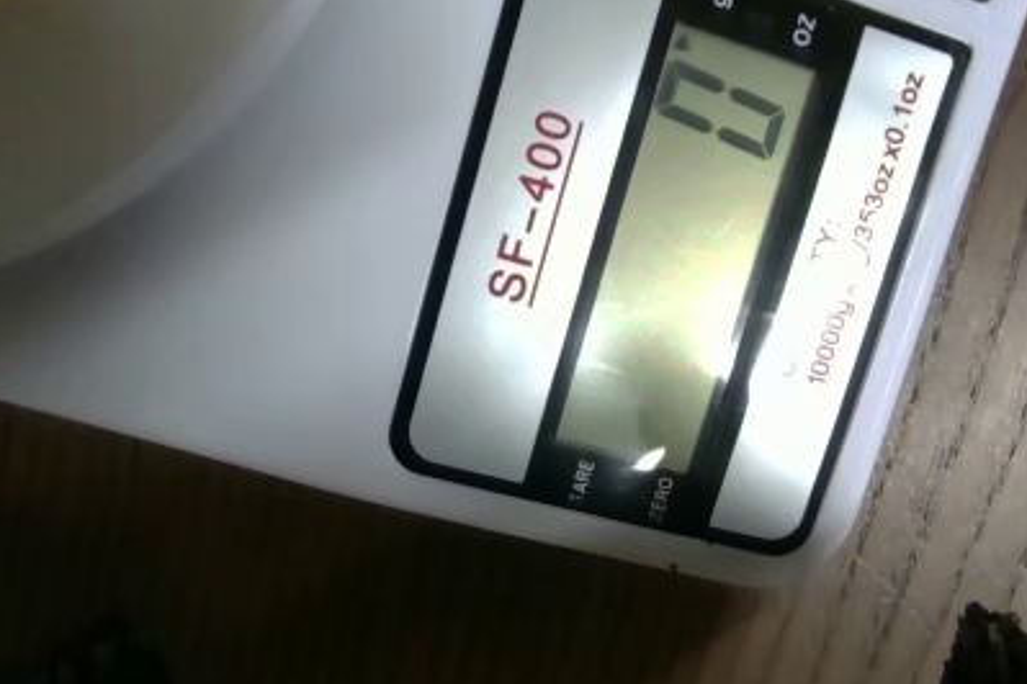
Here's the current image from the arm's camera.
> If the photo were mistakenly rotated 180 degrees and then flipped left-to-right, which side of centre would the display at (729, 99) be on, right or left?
Right
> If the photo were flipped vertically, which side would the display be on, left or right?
Right
